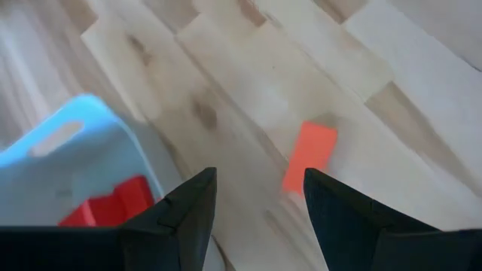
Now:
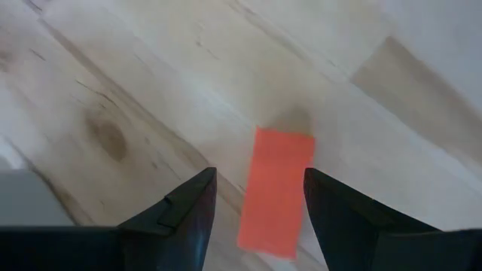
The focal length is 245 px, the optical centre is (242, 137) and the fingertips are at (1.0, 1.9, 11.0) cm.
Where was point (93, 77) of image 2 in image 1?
[202, 77]
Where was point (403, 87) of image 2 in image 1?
[396, 113]
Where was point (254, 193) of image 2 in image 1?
[296, 163]
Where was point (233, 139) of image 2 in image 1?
[286, 125]
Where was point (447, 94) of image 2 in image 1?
[424, 123]
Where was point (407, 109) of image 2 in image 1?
[397, 127]
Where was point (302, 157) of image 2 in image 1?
[328, 144]
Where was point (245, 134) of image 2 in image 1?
[294, 123]
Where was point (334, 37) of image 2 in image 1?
[357, 76]
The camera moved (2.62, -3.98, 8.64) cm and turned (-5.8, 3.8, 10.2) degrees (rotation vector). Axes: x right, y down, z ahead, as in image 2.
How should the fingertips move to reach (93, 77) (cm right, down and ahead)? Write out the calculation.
Match in image 1: (202, 77)
Lens distortion: small
Corrected for the turn = (202, 77) rotated by (5.8, -3.8, -10.2) degrees = (171, 59)
Parallax in x = 171 - 93 = 78 px
Pixels from centre = 171 - 242 = -71 px
Depth = (focal length * move right - pixels from centre * move ahead) / parallax = (245 * 2.62 - (-71) * 8.64) / 78 = (641.9 - (-613.44)) / 78 = 1255.34 / 78 = 16.1 cm
Right of the camera: about -9.9 cm
Down from the camera: about -4.0 cm
From the fingertips = (right, down, depth) - fingertips = (-9.9, -4.0, 16.1) - (1.0, 1.9, 11.0) = (-10.9, -5.9, 5.1) cm
Is that point where the fingertips would close? no
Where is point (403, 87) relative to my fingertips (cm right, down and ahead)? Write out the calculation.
Match in image 1: (396, 113)
Lens distortion: small
Corrected for the turn = (396, 113) rotated by (5.8, -3.8, -10.2) degrees = (368, 64)
Parallax in x = 368 - 403 = -35 px
Pixels from centre = 368 - 242 = 126 px
Depth = (focal length * move right - pixels from centre * move ahead) / parallax = (245 * 2.62 - 126 * 8.64) / (-35) = (641.9 - 1088.64) / (-35) = -446.74 / (-35) = 12.8 cm
Right of the camera = (x - centre x) * depth / focal length = (403 - 242) * 12.8 / 245 = 8.4 cm
Down from the camera = (y - centre y) * depth / focal length = (87 - 137) * 12.8 / 245 = -2.6 cm
From the fingertips = (right, down, depth) - fingertips = (8.4, -2.6, 12.8) - (1.0, 1.9, 11.0) = (7.4, -4.5, 1.8) cm
Is that point where the fingertips would close? no
